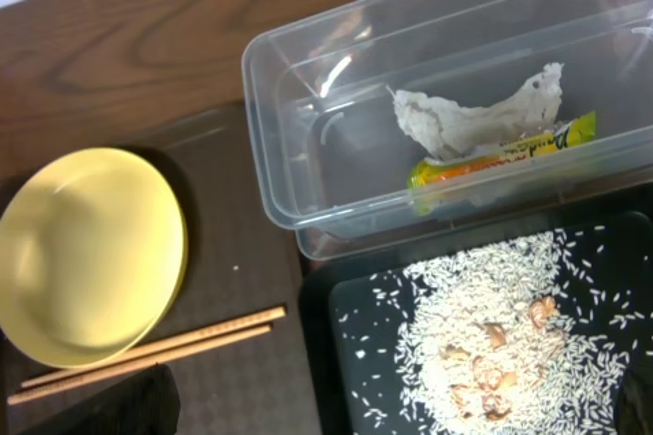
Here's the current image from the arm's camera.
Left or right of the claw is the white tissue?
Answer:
right
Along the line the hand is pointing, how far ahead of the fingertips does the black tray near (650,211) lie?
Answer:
22.9 centimetres
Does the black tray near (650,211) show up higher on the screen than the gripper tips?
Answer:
yes
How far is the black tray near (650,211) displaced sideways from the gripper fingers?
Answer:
18.6 centimetres to the right
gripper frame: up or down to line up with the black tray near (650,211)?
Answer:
down
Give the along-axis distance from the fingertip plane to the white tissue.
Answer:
26.6 centimetres
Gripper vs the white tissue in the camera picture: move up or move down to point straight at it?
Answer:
up
